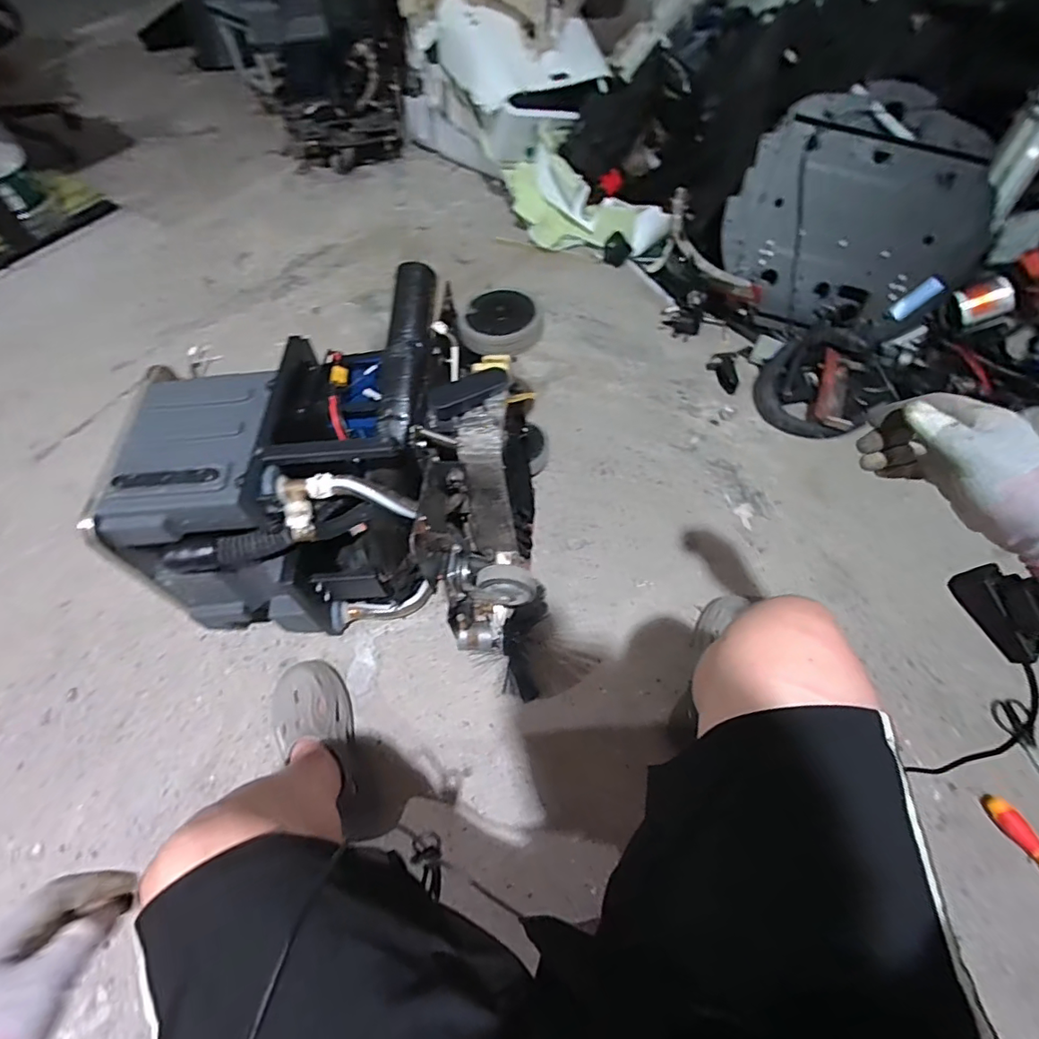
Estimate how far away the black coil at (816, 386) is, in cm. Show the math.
Endpoints: (775, 429), (871, 350)
True span ≈ 28.0 cm
Span in pixels = √((871 - 775)² + (429 - 350)²) = 124 px
Focal length ≈ 530 px
Depth = focal length · true span / span in pixels = 530 · 28.0 / 124 = 119.7 cm
